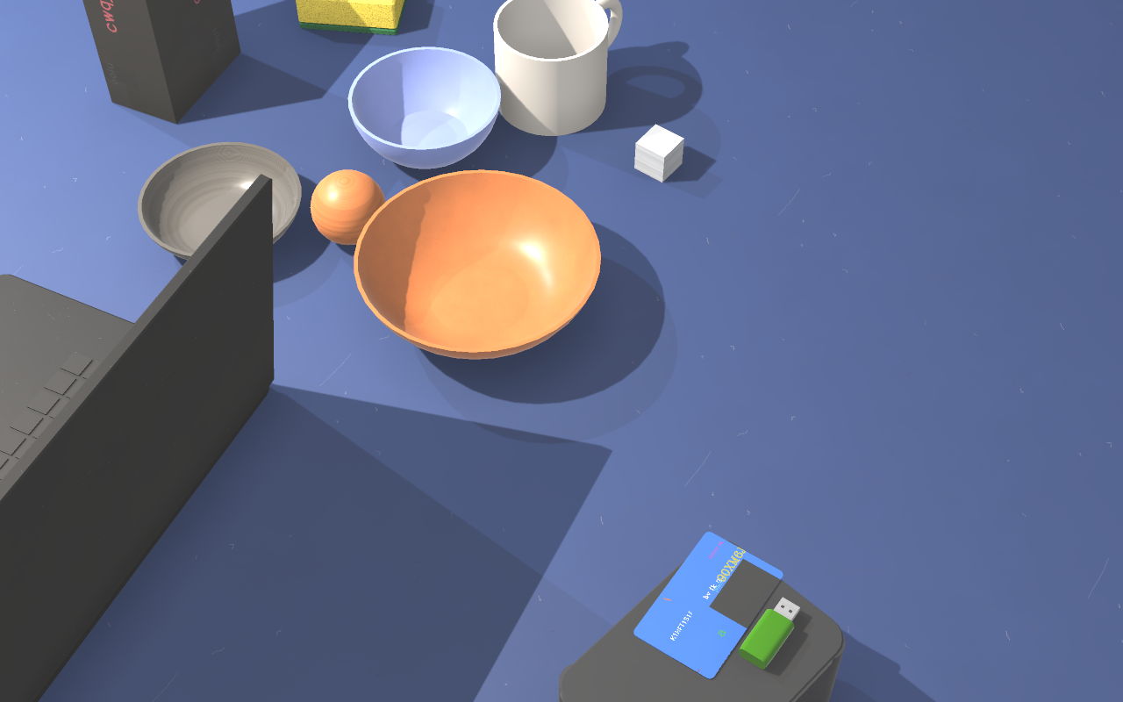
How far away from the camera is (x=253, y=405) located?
1097mm

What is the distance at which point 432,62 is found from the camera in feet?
4.213

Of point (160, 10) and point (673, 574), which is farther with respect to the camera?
point (160, 10)

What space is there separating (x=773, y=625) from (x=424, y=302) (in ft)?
1.278

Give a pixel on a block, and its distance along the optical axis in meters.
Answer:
(659,153), 1.232 meters

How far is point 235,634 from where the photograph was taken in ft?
3.260

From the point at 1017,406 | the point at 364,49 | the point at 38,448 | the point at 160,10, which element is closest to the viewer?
the point at 38,448

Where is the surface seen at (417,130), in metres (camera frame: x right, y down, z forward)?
(-0.117, -0.179, 1.281)

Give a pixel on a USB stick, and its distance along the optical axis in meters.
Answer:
(769,633), 0.907 meters

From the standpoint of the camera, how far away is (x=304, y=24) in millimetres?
1364

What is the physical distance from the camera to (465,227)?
119.7cm

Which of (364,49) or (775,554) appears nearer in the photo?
(775,554)

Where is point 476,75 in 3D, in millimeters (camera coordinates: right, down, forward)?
(-68, -223, 1273)

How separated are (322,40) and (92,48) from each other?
0.644 ft

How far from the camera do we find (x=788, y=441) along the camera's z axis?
109.0cm

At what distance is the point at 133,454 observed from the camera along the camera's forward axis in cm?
92.9

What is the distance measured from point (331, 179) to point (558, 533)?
0.329m

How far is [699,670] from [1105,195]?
1.890ft

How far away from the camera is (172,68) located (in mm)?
1257
